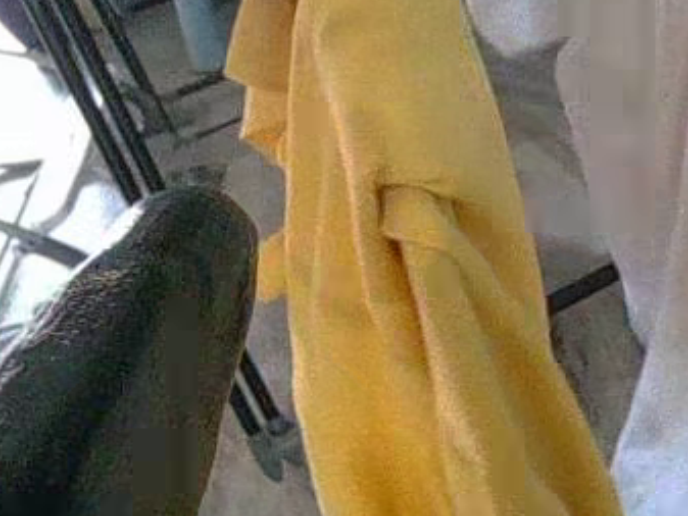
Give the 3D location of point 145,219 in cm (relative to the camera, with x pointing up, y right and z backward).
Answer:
(0.4, -1.9, -8.6)

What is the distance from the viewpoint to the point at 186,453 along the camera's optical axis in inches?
3.30

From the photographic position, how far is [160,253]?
0.080 m

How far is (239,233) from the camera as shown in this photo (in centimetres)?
9.6

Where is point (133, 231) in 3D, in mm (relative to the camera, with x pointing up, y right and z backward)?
(3, -20, -84)

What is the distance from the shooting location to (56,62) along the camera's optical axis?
73.0 cm

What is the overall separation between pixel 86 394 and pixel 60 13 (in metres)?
0.714

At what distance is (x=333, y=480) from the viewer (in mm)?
232

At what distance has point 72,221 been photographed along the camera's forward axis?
1154mm

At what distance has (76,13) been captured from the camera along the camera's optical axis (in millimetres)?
726

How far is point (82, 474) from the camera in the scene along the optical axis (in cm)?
6.5

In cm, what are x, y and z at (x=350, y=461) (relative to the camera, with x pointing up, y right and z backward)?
(-5.4, 0.2, -22.9)

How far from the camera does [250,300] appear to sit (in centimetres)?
10.3
